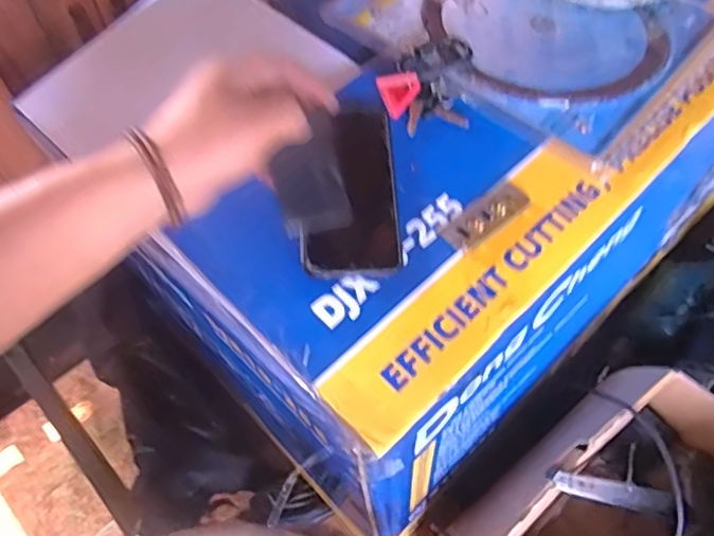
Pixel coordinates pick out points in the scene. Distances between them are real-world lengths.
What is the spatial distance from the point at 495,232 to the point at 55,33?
1.879 feet

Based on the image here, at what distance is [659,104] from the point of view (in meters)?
0.554

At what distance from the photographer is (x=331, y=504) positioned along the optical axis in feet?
2.444

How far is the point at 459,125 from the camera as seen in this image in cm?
54.7

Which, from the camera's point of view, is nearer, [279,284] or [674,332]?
[279,284]

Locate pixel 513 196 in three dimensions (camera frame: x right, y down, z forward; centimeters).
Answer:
(13.0, -6.0, 50.9)

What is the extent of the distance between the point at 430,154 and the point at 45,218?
315 mm

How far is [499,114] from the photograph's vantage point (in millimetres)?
552

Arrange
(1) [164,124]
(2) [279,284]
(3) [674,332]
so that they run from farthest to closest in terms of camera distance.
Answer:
(3) [674,332] > (2) [279,284] > (1) [164,124]

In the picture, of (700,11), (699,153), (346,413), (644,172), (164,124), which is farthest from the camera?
(699,153)

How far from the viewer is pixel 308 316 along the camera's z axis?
0.450 metres

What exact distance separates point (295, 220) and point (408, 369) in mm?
131

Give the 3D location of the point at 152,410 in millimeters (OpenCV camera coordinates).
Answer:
(-249, 173, 742)

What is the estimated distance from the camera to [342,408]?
420 millimetres

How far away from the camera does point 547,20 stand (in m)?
0.626

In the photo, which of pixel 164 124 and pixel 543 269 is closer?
pixel 164 124

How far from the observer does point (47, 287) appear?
1.170 ft

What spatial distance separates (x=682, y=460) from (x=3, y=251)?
747 mm

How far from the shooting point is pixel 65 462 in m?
1.707

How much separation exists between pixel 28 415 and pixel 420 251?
1.685m

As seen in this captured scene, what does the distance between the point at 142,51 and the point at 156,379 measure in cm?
38.5

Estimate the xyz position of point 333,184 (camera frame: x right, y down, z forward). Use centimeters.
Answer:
(-1.6, -5.5, 40.7)

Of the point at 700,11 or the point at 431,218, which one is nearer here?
the point at 431,218
